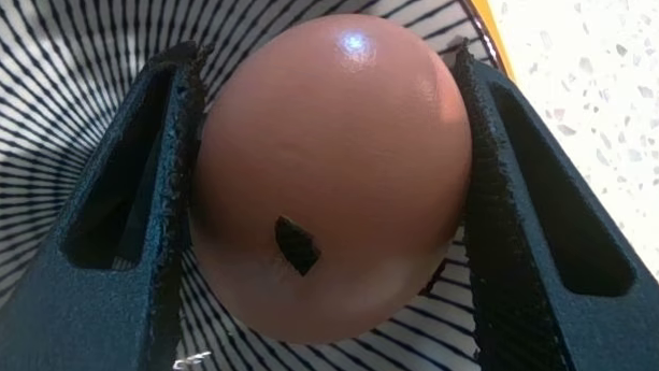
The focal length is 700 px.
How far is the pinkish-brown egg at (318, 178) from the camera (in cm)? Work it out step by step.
Real size: about 3.9 cm
Opposite edges: (197, 156), (463, 205)
Size in the image = sqrt((463 - 197)^2 + (205 - 156)^2) = 270 px
Distance = focal length * real size / size in the image = 700 * 3.9 / 270 = 10.1 cm
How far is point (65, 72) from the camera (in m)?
0.14
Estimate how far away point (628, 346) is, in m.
0.07
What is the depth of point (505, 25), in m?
0.20
